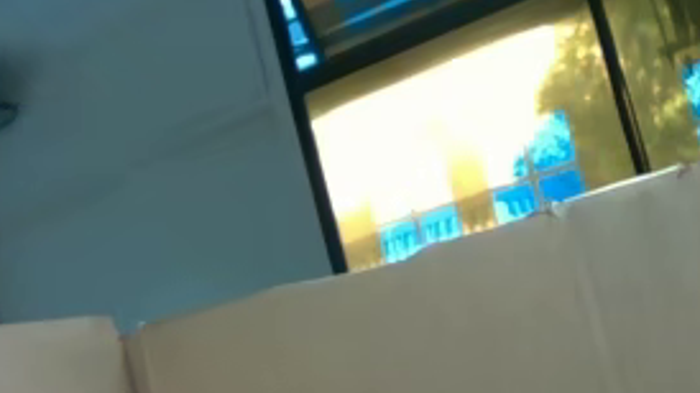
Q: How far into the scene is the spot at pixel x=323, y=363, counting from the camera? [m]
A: 1.084 m
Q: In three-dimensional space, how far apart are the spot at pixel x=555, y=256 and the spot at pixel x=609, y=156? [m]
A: 2.011 m
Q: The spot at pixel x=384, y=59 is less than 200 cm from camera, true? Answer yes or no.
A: no
